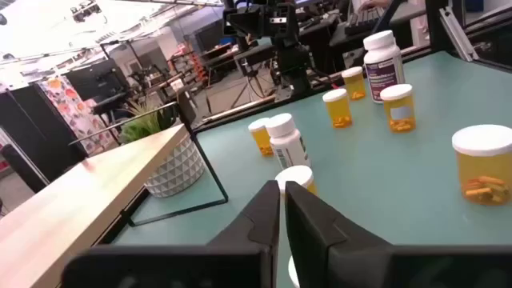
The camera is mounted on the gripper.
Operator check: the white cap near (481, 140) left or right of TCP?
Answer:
right
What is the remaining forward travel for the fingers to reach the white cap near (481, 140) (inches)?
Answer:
5.0
